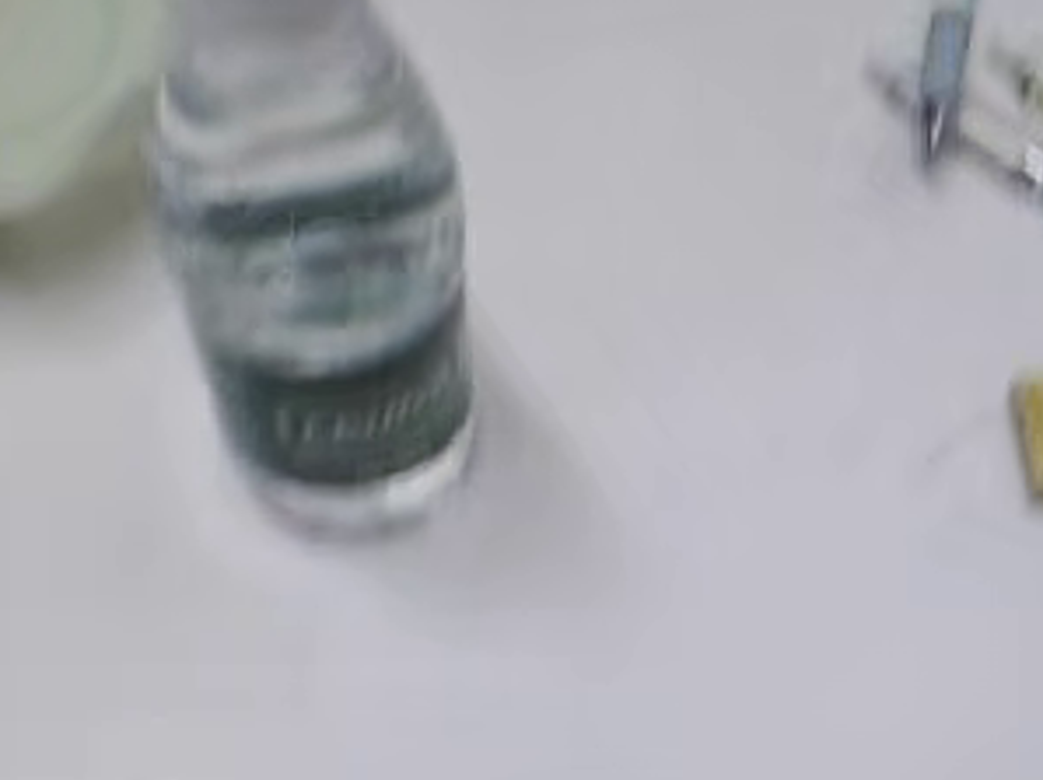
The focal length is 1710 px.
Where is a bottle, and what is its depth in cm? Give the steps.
Pixel: (309, 239)
Opposite edges: (159, 205), (457, 162)
Size in the image = √((457 - 159)² + (205 - 162)²) = 301 px
Physical size ≈ 5.4 cm
Distance from the camera = focal length · physical size / size in the image = 1710 · 5.4 / 301 = 30.7 cm
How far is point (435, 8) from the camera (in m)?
0.489
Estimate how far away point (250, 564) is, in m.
0.397
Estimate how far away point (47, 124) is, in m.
0.462
